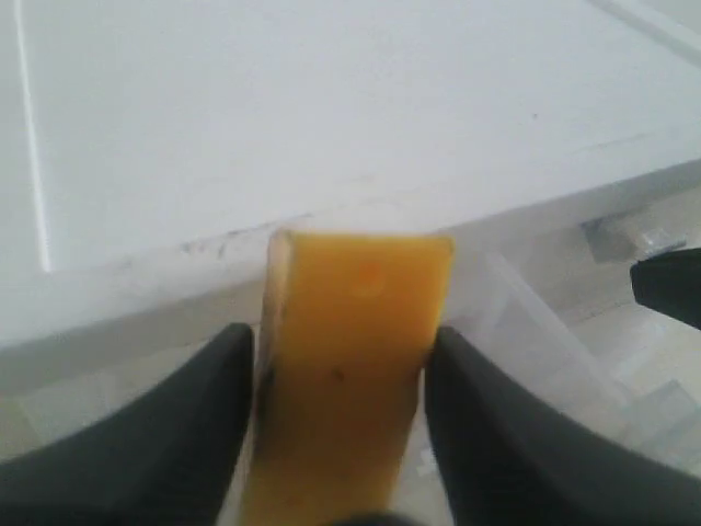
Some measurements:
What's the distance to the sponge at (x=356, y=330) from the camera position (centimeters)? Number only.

10.7

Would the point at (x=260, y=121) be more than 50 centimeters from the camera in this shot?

No

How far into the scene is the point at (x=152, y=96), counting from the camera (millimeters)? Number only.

214

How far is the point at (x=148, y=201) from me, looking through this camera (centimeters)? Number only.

17.1

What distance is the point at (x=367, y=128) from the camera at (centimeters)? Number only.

21.5

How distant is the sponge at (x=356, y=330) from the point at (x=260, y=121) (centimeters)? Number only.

12.7

